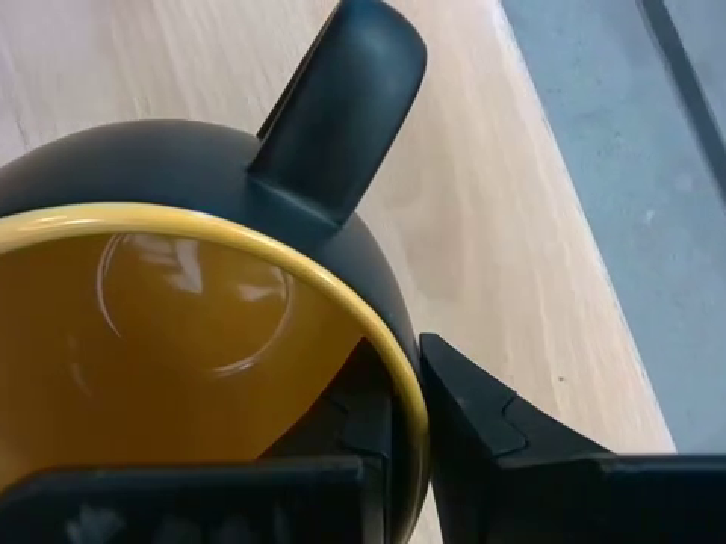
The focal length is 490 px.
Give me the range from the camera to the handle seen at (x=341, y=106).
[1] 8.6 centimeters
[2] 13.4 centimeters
1
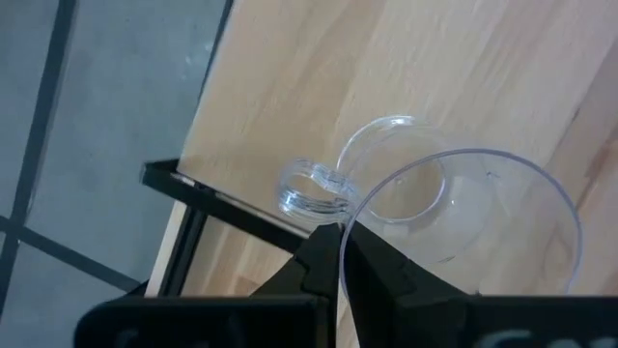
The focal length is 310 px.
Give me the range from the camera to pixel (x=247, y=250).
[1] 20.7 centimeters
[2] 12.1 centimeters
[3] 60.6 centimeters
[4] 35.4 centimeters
4
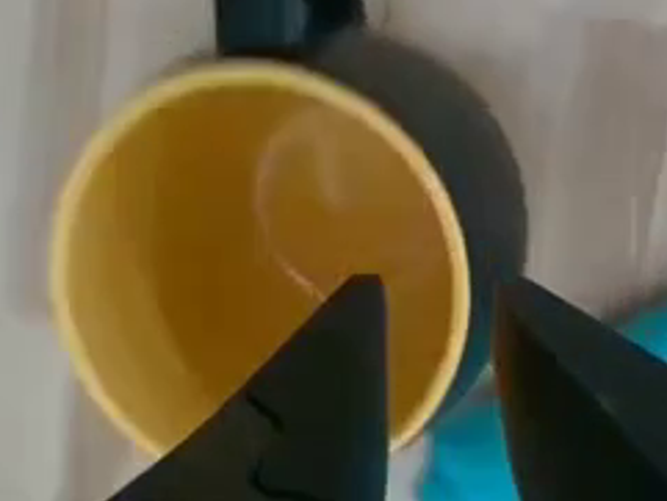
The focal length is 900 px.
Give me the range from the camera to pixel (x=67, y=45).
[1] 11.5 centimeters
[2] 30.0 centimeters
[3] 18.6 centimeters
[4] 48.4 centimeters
2
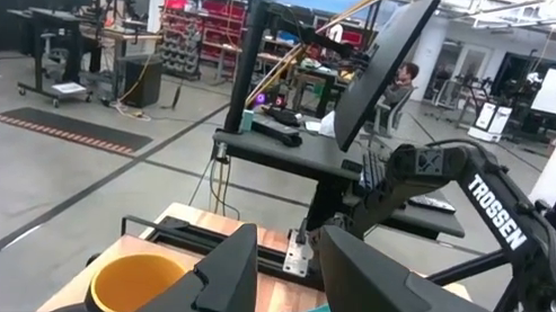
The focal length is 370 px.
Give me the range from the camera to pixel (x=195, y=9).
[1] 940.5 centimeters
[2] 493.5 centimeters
2
